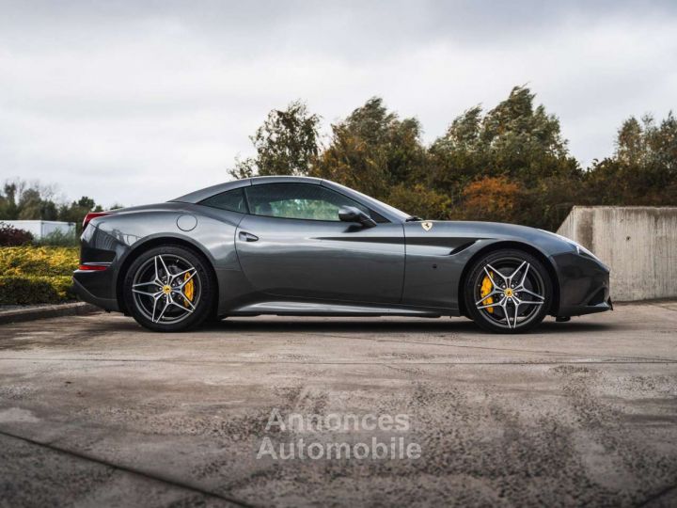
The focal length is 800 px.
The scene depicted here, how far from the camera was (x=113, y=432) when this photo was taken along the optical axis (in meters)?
3.12

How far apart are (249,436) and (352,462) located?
0.50 m

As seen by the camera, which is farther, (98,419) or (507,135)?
(507,135)

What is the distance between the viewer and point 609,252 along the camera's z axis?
11.0 m

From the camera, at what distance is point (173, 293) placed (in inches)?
265

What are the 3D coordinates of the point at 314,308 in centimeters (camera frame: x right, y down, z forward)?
(-20, 45, 661)

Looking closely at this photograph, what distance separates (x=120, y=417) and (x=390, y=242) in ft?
11.6

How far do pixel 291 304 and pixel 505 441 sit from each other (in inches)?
149

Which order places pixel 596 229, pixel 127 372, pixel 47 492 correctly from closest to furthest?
pixel 47 492
pixel 127 372
pixel 596 229

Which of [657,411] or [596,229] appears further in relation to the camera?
[596,229]

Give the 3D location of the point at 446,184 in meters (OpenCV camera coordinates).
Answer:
(5.48, -3.52, 40.75)

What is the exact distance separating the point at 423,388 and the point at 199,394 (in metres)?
1.09

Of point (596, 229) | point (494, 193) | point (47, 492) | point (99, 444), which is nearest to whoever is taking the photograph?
point (47, 492)

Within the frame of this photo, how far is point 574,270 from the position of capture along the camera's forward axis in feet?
21.5

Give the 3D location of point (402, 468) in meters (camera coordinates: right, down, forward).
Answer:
(0.21, 0.71, 2.64)

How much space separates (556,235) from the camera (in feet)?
22.3

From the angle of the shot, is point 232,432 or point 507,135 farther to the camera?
point 507,135

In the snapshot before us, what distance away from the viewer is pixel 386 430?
3.15 meters

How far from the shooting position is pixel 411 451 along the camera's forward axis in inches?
112

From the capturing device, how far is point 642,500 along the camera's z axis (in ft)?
7.64

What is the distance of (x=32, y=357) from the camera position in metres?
5.07

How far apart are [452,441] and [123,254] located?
446cm

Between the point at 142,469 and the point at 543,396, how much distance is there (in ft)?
6.36
